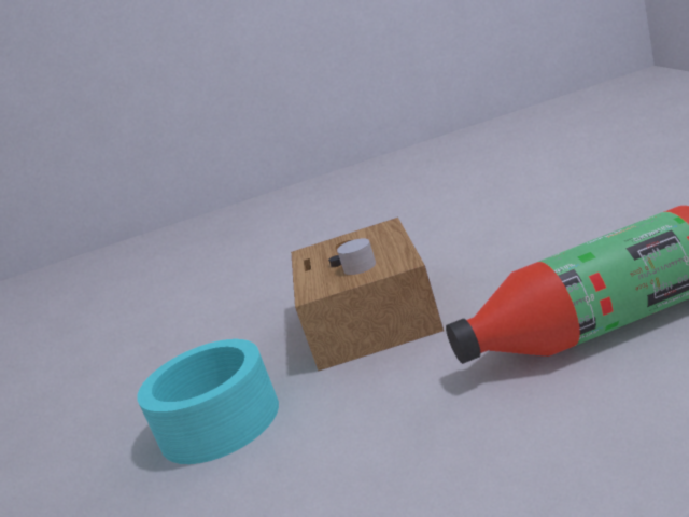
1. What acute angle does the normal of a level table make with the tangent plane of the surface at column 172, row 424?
~0 degrees
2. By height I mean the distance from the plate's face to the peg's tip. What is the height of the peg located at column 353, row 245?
~2 cm
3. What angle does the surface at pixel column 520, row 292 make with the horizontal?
~36 degrees
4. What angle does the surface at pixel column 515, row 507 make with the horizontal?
~0 degrees
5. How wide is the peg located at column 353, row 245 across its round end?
~3 cm
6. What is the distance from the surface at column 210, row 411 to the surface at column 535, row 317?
~24 cm
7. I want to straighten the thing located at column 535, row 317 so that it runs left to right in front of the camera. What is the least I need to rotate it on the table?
~14 degrees
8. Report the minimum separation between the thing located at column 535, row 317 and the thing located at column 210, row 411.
~14 cm
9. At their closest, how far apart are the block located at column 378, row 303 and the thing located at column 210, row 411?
~4 cm
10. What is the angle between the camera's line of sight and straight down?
~70 degrees
